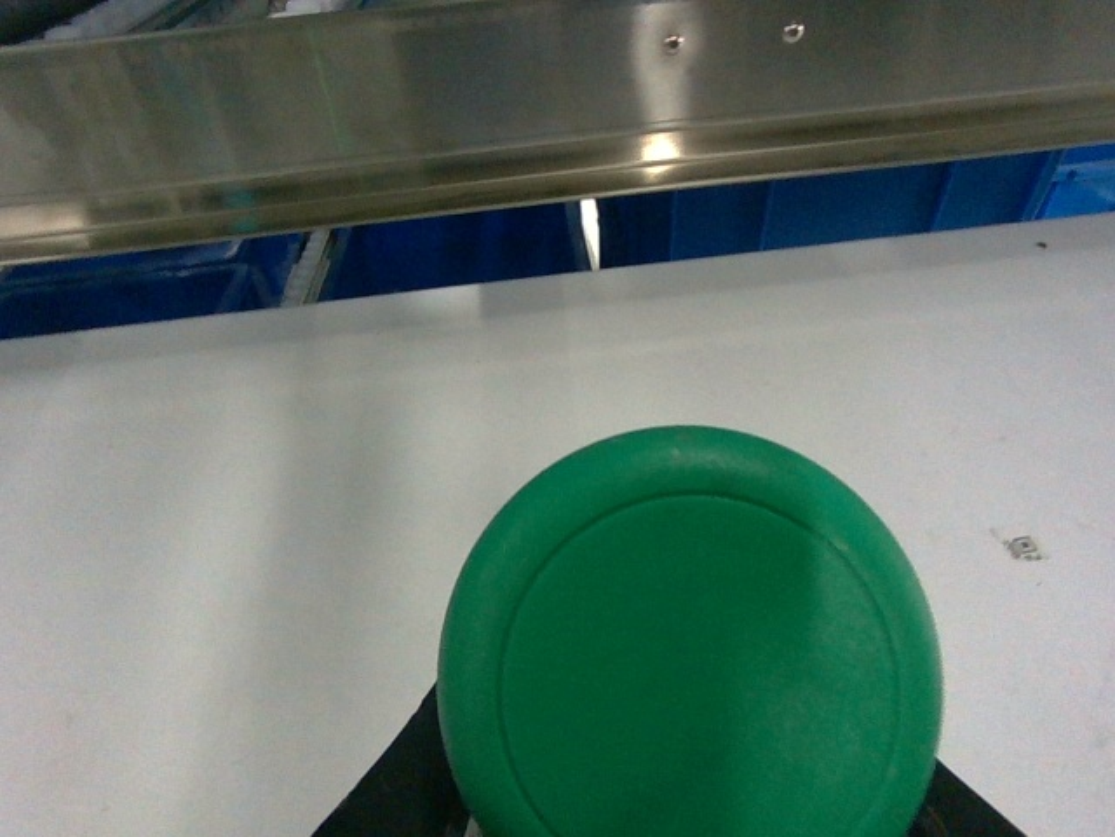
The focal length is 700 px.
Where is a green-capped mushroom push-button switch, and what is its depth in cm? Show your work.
Position in the image: (690, 637)
Endpoints: (441, 631), (936, 631)
Apparent size = 936 − 441 = 495 px
Actual size ≈ 4.6 cm
Depth = focal length × actual size / apparent size = 700 × 4.6 / 495 = 6.5 cm
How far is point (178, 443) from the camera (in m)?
0.400
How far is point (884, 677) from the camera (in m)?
0.063
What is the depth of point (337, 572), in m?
0.339
